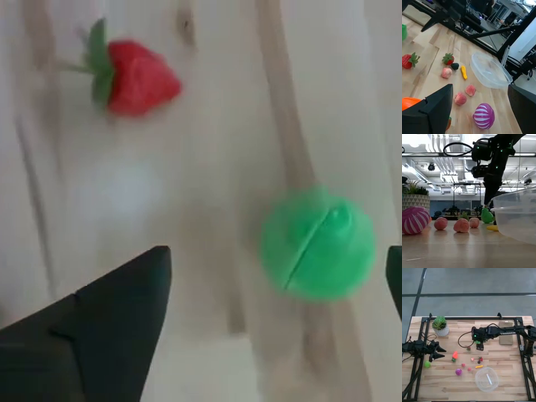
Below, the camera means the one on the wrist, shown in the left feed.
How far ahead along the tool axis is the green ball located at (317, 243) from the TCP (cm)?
4.3
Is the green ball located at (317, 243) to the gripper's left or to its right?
right
